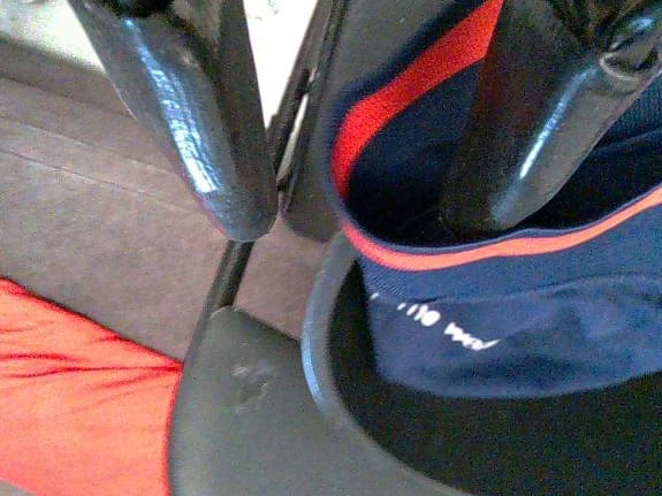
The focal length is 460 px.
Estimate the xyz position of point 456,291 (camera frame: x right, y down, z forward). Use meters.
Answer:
(0.031, 0.011, 0.113)

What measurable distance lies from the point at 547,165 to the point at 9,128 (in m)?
0.61

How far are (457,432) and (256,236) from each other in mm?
227

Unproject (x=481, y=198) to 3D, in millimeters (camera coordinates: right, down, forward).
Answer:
(26, -9, 79)

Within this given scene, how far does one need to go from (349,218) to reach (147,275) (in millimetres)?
465

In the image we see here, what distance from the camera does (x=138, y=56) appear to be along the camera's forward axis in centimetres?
5.1

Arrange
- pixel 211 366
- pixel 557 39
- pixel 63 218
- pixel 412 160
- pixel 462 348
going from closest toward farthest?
pixel 557 39, pixel 412 160, pixel 462 348, pixel 211 366, pixel 63 218

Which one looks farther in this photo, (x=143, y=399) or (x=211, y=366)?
(x=143, y=399)

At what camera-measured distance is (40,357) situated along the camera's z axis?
1.718 feet

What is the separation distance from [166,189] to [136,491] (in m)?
0.40

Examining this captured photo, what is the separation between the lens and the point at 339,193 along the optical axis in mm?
99

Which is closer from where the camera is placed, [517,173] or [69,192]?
[517,173]

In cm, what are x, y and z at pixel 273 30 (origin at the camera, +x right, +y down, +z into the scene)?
(-9.3, -35.2, 74.0)

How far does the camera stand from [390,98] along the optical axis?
106mm

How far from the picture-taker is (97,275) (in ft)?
1.69

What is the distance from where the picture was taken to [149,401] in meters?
0.54

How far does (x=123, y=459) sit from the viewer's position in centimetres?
57.0

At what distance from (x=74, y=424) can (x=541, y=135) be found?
2.055 ft

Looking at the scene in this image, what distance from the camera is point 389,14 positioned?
356mm

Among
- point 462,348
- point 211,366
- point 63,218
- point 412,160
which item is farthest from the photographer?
point 63,218

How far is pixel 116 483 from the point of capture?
597mm

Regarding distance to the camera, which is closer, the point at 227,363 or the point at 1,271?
the point at 227,363

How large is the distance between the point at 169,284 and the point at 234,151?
48.4 cm
